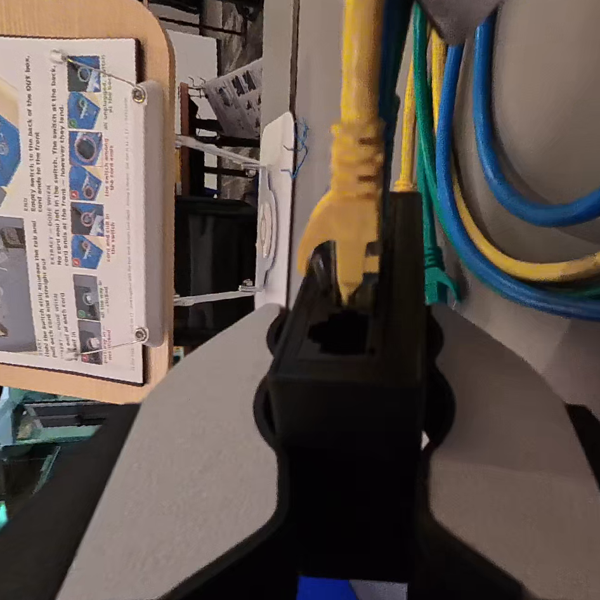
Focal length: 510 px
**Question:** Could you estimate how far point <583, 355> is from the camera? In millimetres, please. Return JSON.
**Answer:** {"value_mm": 143}

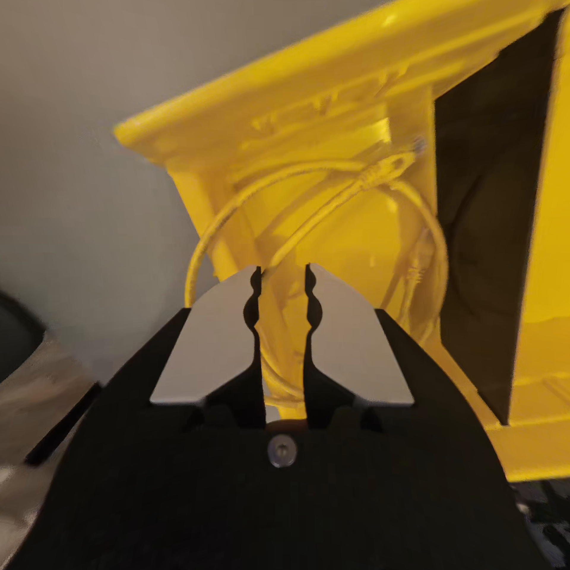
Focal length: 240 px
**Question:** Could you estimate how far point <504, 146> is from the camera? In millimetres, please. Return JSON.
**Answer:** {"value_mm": 105}

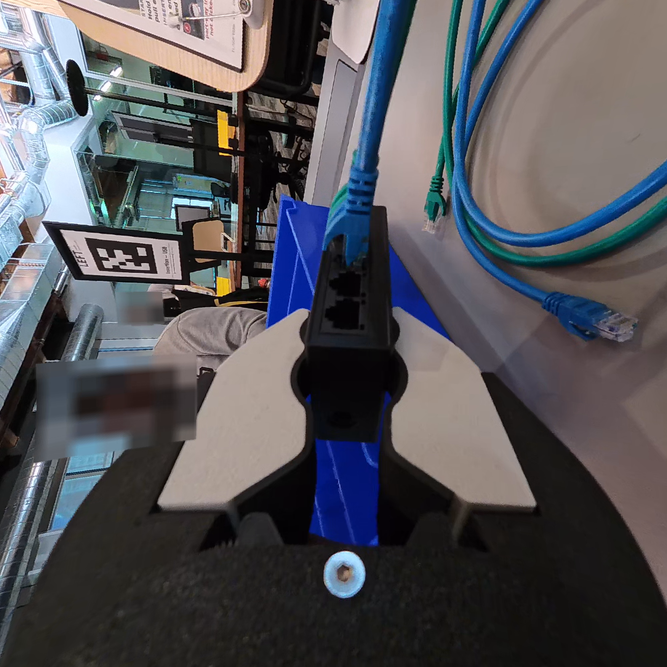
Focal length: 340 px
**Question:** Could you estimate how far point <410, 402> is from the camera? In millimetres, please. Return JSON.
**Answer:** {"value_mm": 83}

